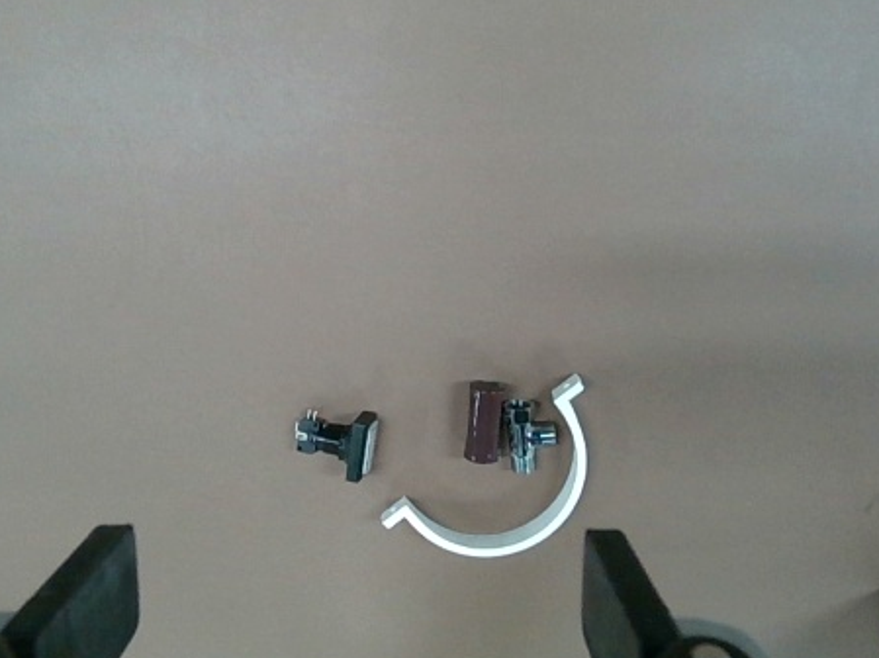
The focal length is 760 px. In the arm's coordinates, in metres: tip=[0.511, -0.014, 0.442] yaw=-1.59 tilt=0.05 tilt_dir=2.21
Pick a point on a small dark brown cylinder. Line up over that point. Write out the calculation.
Small dark brown cylinder: at (486, 392)
Spot straight below the gripper: (418, 294)
Offset right in the image ≈ 0.052 m
Offset up in the image ≈ -0.075 m
Image right, in the arm's axes = (cos(yaw), sin(yaw)) = (cos(-1.59), sin(-1.59)) = (-0.019, -1.000)
Image up, in the arm's axes = (-sin(yaw), cos(yaw)) = (1.000, -0.019)
Move = offset right * image right + offset up * image up = 0.052 * (-0.019, -1.000) + (-0.075) * (1.000, -0.019) = (-0.076, -0.051) m
Goal = tip + move = (0.511, -0.014) + (-0.076, -0.051) = (0.435, -0.065) m
Length of the move = sqrt((-0.076)^2 + (-0.051)^2) = 0.092 m
Lined up before the move (within 0.02 m)? 0.092 >= 0.02, so no
